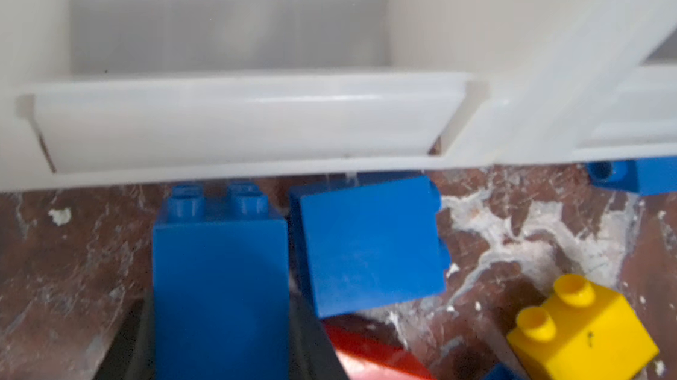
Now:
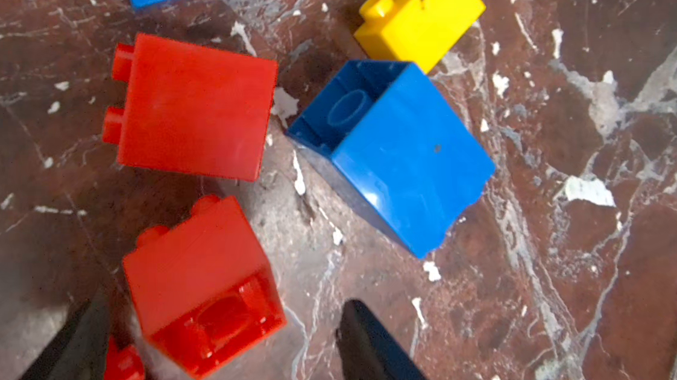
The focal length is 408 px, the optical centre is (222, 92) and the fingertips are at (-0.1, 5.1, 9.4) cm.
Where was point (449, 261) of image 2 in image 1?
out of view
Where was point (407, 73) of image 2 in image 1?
out of view
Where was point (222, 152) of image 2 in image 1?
out of view
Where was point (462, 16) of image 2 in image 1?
[632, 360]
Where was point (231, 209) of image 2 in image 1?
out of view
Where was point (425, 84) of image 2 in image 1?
out of view
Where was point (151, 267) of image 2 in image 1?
out of view
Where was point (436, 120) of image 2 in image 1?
out of view
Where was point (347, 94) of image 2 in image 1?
out of view
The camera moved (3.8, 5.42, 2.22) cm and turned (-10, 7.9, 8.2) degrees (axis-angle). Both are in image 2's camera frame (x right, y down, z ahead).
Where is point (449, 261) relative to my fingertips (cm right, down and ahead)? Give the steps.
Same point in image 1: out of view, so can't triangulate
Depth: about 14.8 cm
Right of the camera: about 8.3 cm
Down from the camera: about 5.8 cm
From the fingertips = (right, down, depth) - fingertips = (8.3, 5.8, 14.8) - (-0.1, 5.1, 9.4) = (8.4, 0.7, 5.4) cm
Between the fingers? no
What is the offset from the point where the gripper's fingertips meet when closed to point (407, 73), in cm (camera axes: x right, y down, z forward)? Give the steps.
Same point in image 1: out of view, so can't triangulate
Depth: about 10.1 cm
Right of the camera = (x - centre x) * depth / focal length = (407 - 222) * 10.1 / 408 = 4.6 cm
Down from the camera = (y - centre y) * depth / focal length = (73 - 92) * 10.1 / 408 = -0.5 cm
From the fingertips = (right, down, depth) - fingertips = (4.6, -0.5, 10.1) - (-0.1, 5.1, 9.4) = (4.7, -5.6, 0.7) cm
Between the fingers? no
